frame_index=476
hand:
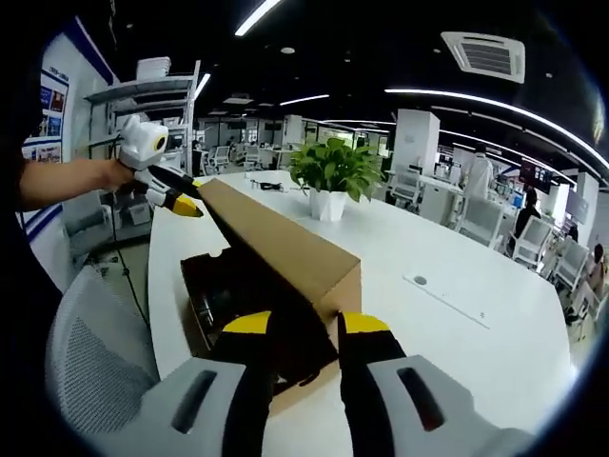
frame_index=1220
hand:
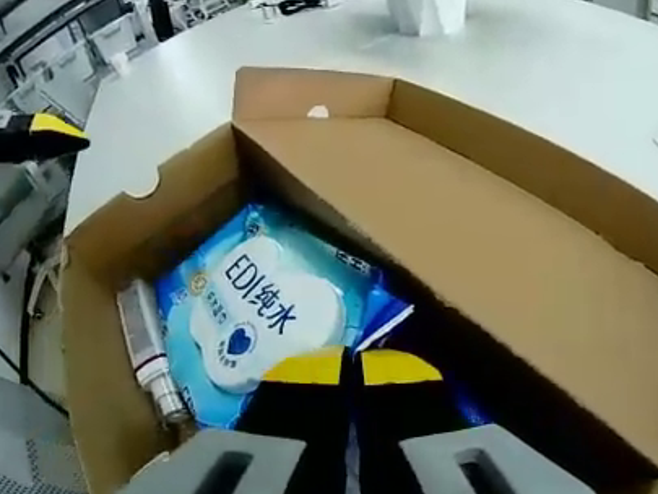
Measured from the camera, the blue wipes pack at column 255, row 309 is 16.3 cm away.
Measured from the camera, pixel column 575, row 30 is 40.6 cm away.
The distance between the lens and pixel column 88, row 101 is 86.8 cm.
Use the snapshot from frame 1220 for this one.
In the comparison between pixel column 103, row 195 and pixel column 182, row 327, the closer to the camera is pixel column 182, row 327.
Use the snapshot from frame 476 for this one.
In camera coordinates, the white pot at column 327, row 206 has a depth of 76.3 cm.
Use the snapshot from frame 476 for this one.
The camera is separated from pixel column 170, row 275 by 40.2 cm.
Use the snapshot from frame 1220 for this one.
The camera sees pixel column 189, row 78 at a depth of 63.0 cm.
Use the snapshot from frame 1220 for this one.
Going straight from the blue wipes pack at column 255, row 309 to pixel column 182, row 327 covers 5.9 cm.
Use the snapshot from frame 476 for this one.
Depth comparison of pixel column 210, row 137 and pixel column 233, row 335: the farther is pixel column 210, row 137.
